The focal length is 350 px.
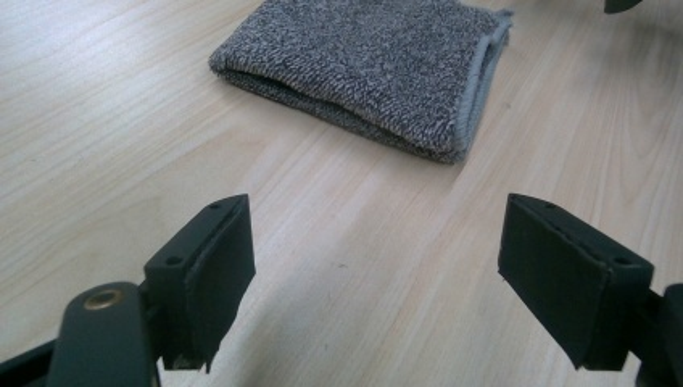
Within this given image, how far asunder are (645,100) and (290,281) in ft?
0.88

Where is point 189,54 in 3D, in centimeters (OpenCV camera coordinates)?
(-8.7, -7.9, 19.8)

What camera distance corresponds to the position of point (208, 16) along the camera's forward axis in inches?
8.58

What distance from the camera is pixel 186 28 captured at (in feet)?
0.69

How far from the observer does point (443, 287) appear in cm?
14.7

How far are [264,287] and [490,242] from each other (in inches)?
4.05

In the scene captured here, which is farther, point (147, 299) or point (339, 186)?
point (339, 186)

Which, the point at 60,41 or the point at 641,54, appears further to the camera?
the point at 641,54

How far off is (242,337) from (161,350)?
63mm

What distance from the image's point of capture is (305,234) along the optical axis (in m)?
0.15

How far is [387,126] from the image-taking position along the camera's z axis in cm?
16.4

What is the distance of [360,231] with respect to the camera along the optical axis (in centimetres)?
15.5

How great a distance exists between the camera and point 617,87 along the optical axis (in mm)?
241

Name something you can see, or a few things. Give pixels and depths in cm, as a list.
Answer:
- folded grey towel [371, 68]: 17.0 cm

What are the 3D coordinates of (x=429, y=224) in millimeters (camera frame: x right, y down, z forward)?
(40, 14, 161)

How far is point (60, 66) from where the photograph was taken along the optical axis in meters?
0.18

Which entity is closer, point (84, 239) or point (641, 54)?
point (84, 239)

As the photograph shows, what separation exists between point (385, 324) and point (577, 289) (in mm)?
79
